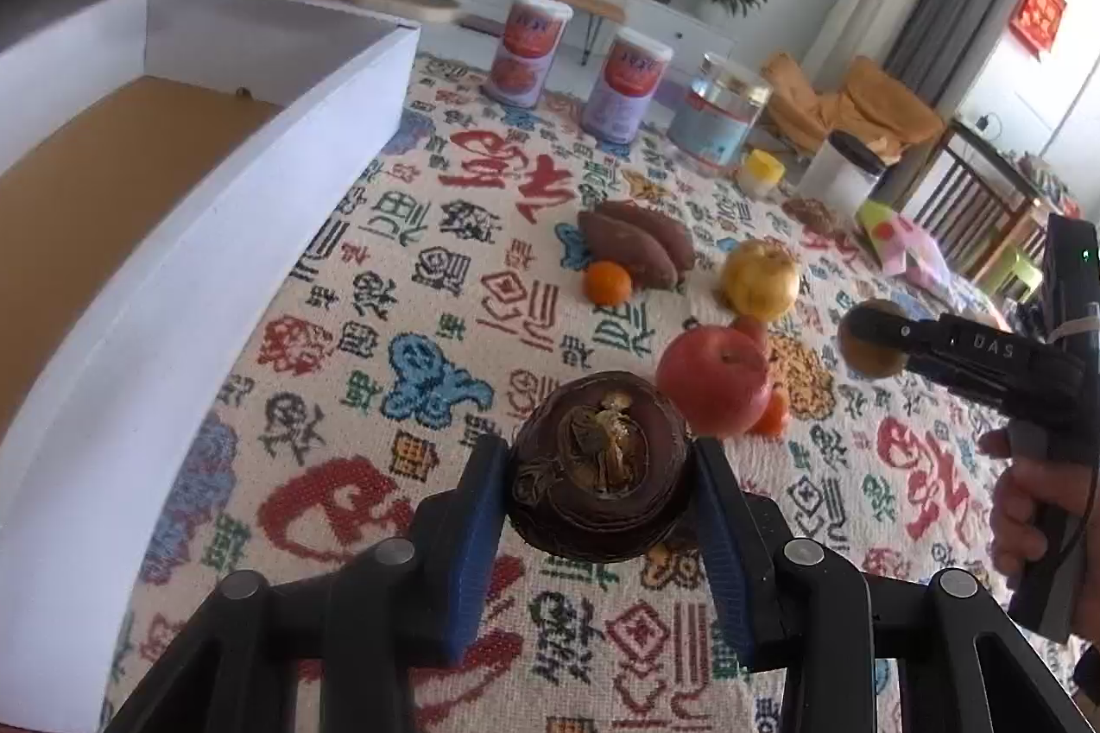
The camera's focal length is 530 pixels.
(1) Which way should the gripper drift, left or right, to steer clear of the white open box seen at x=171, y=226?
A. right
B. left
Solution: A. right
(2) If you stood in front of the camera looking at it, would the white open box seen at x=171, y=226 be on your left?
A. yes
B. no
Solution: B. no
